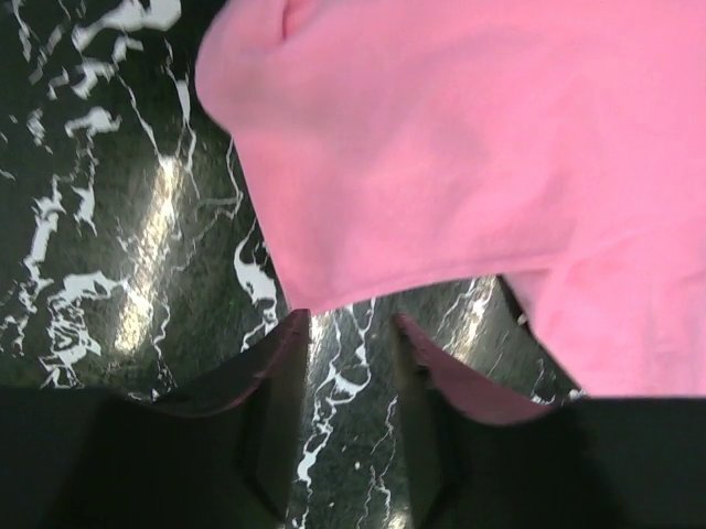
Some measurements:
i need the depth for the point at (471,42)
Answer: about 20.1 centimetres
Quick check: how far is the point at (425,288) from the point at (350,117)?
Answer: about 10.1 centimetres
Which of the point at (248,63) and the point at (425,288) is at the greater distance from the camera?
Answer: the point at (425,288)
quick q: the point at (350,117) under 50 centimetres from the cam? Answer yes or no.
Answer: yes
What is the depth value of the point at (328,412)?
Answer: about 24.7 centimetres
